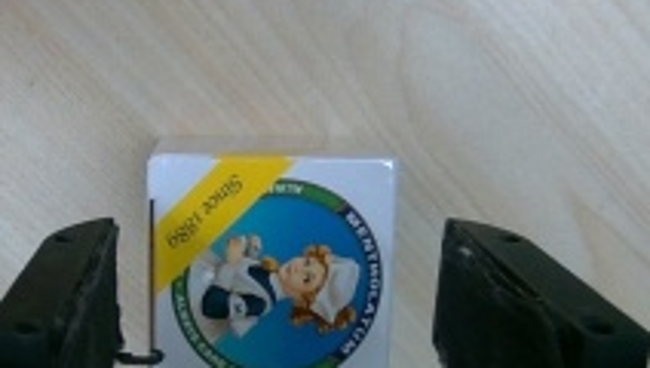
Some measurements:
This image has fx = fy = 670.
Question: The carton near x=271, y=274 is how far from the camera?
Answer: 0.117 m.

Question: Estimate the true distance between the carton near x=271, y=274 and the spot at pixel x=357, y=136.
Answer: 0.074 m.

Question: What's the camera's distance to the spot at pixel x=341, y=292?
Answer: 0.120 m.

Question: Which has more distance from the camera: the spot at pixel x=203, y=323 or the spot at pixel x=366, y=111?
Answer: The spot at pixel x=366, y=111.

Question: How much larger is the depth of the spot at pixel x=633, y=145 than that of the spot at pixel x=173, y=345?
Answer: 0.083 m.

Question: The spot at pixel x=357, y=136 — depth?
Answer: 0.183 m.

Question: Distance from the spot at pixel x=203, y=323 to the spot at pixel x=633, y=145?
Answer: 0.138 m.

